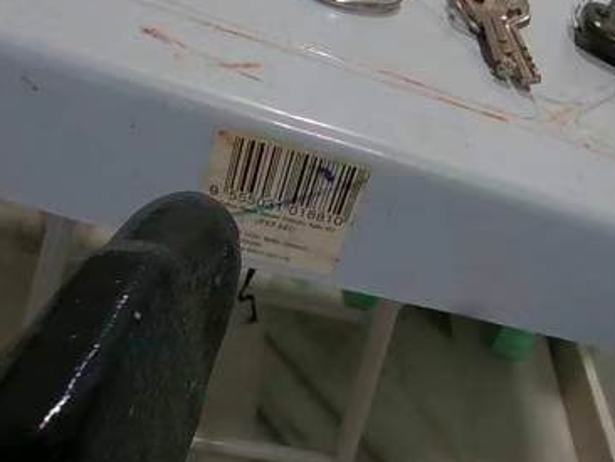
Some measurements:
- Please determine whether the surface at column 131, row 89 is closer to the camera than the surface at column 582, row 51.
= yes
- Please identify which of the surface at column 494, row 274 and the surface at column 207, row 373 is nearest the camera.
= surface at column 207, row 373
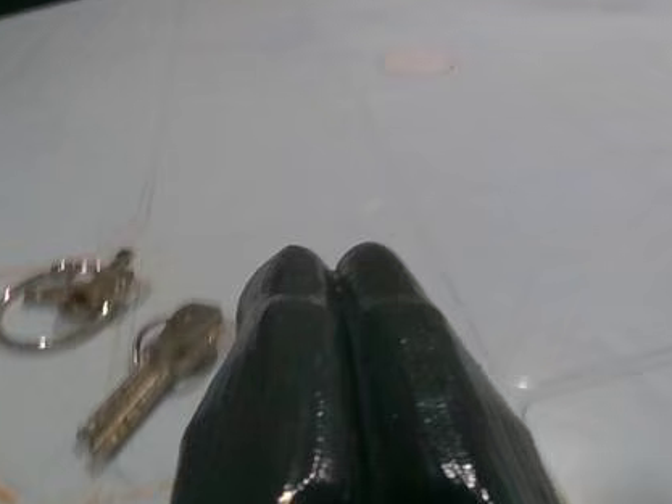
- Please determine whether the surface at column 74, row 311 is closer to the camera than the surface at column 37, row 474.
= no
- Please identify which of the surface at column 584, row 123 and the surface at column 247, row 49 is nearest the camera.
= surface at column 584, row 123
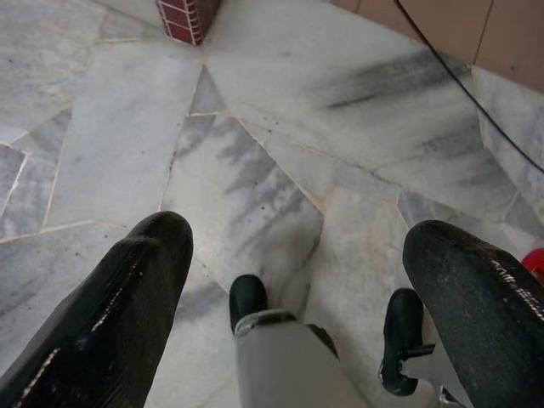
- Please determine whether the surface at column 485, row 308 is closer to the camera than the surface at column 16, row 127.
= yes
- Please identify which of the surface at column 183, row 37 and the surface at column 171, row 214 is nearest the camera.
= surface at column 171, row 214
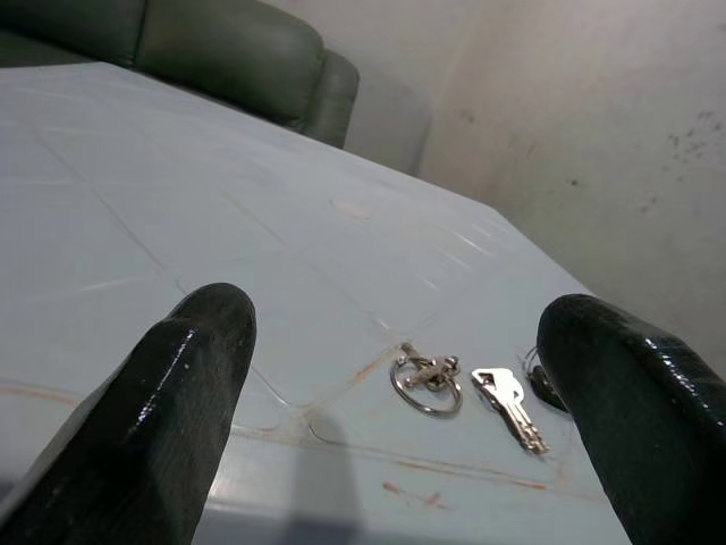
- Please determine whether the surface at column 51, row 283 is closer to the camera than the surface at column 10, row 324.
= no
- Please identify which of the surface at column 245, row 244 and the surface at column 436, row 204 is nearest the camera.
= surface at column 245, row 244
